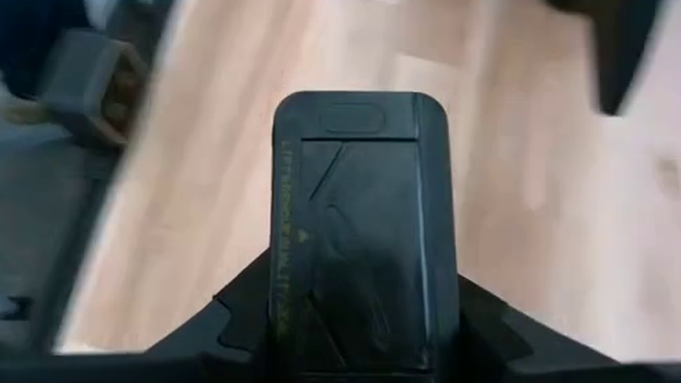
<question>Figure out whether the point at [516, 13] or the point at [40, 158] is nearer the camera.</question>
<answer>The point at [516, 13]</answer>
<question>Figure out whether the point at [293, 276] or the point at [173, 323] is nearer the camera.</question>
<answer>The point at [293, 276]</answer>
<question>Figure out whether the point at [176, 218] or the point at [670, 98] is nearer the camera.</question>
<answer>The point at [176, 218]</answer>
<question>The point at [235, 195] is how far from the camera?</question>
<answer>0.243 m</answer>
